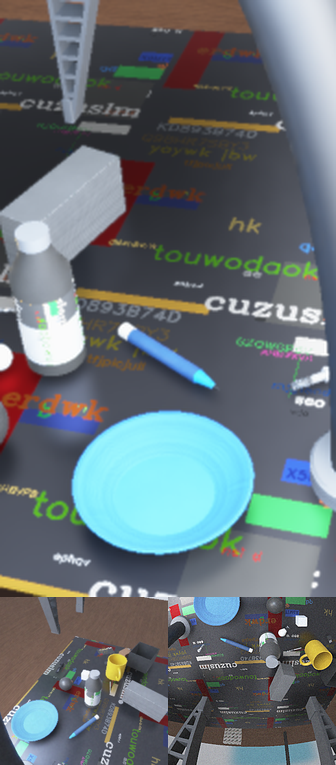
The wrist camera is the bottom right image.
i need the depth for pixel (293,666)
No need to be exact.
47 cm.
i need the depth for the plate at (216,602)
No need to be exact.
31 cm.
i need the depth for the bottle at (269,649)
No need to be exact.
30 cm.
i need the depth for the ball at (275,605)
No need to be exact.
27 cm.
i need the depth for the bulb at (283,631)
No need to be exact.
35 cm.
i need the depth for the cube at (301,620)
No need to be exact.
32 cm.
